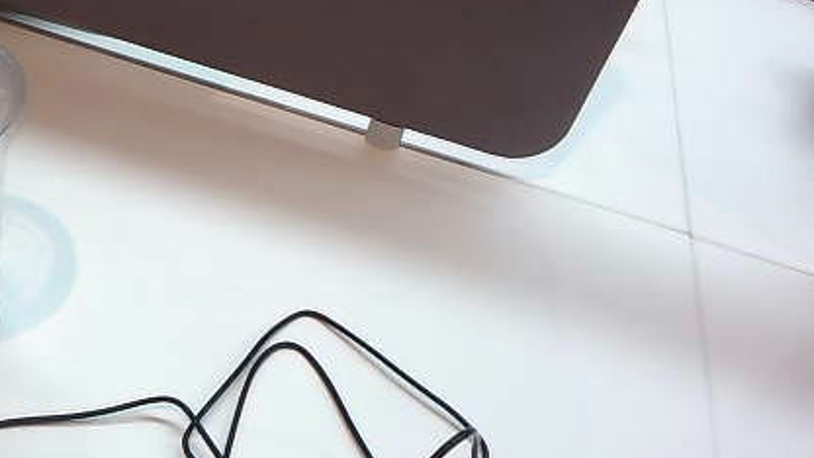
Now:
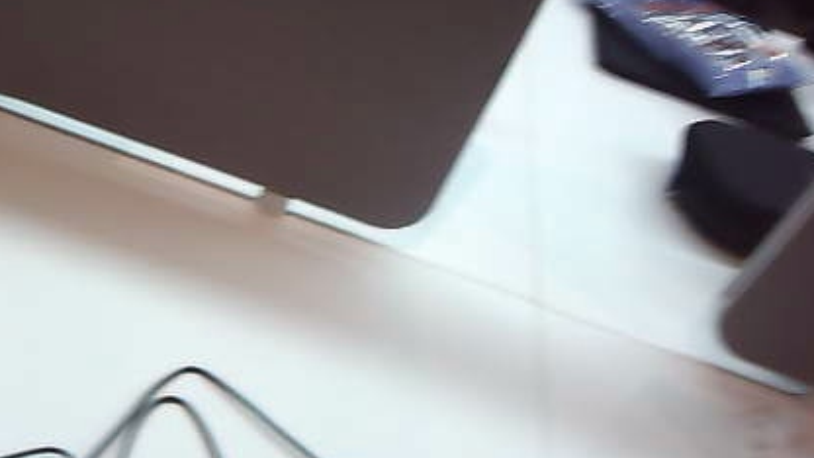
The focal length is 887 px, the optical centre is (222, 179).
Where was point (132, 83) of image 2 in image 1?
[230, 10]
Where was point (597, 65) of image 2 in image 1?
out of view
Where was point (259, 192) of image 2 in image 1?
[369, 124]
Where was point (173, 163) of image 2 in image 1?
[273, 96]
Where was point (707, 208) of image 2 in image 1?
out of view
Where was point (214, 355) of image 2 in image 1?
[330, 297]
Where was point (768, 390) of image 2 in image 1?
out of view
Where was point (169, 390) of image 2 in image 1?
[285, 335]
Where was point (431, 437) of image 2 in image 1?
[577, 383]
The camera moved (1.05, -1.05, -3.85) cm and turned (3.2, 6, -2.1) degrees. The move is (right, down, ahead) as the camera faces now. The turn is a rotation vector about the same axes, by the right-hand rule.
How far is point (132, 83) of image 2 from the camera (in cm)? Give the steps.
In image 1: (230, 10)
Lens distortion: small
Without the rotation = (230, 10) rotated by (-3.2, -6, 2.1) degrees = (142, 59)
Disparity in y = 59 - 83 = -24 px
Pixels from centre = 59 - 179 = -120 px
Depth = (focal length * move down - pixels from centre * move ahead) / disparity = (887 * (-1.05) - (-120) * (-3.85)) / (-24) = (-931.35 - 462) / (-24) = -1393.35 / (-24) = 58.1 cm
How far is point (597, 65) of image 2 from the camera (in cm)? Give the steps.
In image 1: out of view, so can't triangulate
Depth ≈ 95.7 cm
